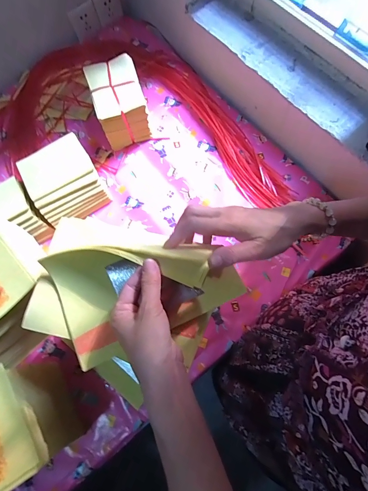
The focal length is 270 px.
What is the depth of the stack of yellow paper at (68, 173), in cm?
68.6
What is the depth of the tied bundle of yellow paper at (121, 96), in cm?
72.3
